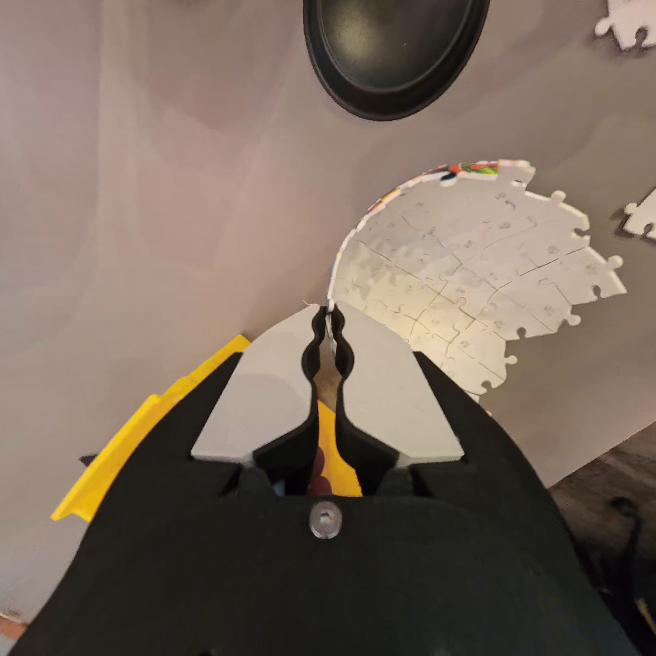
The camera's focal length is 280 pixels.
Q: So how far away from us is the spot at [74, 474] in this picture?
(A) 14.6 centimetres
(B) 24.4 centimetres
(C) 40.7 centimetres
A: C
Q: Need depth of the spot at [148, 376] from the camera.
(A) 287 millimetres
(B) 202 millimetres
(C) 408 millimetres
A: A
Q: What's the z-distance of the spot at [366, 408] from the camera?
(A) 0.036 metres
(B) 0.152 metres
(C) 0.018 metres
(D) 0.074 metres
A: D
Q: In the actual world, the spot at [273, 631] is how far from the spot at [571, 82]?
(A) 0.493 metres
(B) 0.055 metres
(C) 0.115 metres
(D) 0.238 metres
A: D
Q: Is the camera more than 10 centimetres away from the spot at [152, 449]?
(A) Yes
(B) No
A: B
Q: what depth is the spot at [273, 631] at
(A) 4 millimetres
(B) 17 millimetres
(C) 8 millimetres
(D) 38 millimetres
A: D
